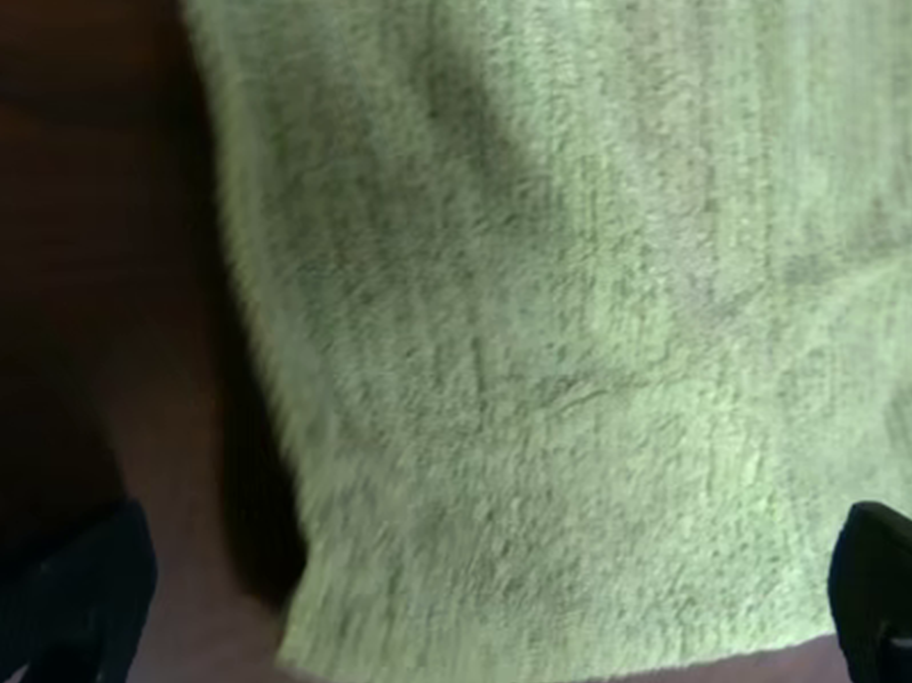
end effector to the fuzzy green cloth located at <563, 67> axial	4 inches
